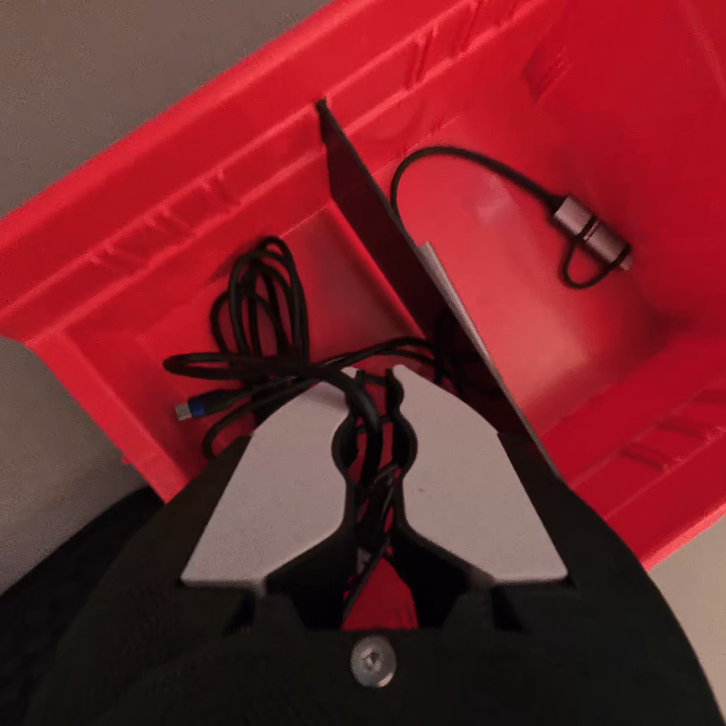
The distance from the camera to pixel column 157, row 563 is 6.5 centimetres.
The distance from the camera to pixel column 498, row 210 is 22.7 centimetres.
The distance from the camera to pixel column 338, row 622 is 17.7 centimetres.
